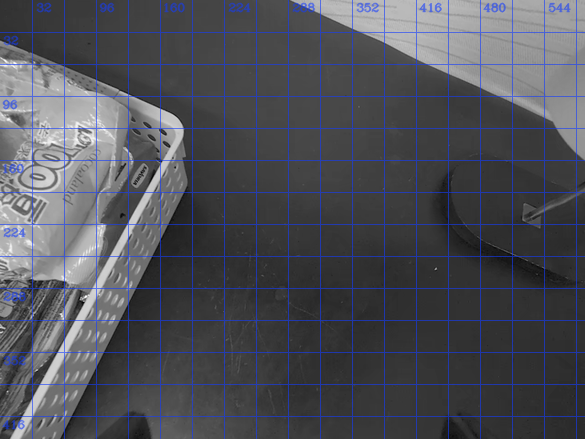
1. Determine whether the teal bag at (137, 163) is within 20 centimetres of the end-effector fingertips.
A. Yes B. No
B. No
